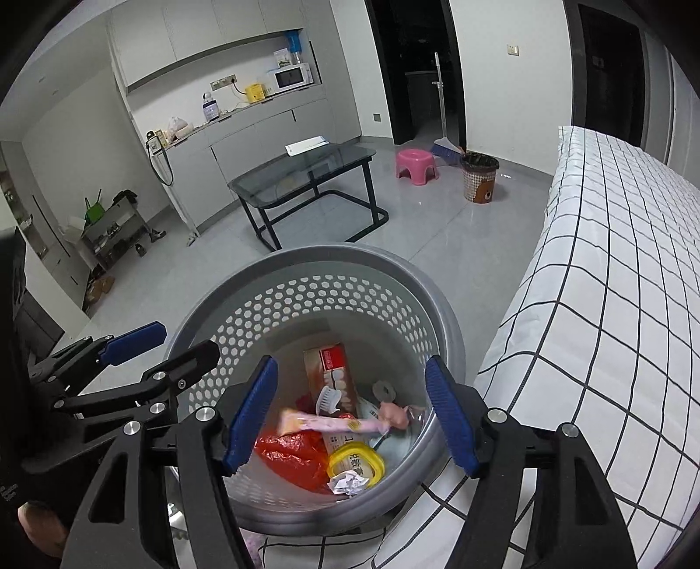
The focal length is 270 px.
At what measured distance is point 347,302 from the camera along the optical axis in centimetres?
31.4

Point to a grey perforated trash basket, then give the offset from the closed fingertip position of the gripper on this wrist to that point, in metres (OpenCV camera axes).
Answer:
[315, 263], offset (-0.040, -0.074, 0.157)

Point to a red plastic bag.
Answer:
[293,456]

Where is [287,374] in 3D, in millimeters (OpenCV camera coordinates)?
(-91, 108, 364)

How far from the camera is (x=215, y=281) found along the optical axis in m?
1.51

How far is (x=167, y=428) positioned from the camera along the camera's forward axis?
2.86 inches

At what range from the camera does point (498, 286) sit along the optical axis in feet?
3.52

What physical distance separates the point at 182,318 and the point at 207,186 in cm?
116.2

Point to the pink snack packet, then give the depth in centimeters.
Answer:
(331, 423), 30.3 centimeters

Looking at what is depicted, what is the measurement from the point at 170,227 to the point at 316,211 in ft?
5.97

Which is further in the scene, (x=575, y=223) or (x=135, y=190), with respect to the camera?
(x=135, y=190)

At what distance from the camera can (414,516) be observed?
0.10 metres

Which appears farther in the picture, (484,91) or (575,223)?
(484,91)

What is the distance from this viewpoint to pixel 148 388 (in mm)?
91

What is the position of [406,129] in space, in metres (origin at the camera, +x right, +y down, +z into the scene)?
(0.584, -1.801, 2.423)

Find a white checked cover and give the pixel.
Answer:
[611, 283]

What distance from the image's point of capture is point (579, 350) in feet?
0.38

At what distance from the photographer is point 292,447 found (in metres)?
0.28

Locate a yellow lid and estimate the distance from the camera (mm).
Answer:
(355,460), 295 mm

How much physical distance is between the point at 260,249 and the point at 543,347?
5.480 feet

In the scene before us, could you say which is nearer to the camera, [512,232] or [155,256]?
[512,232]

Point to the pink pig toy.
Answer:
[394, 413]

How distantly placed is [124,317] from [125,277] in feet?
2.40
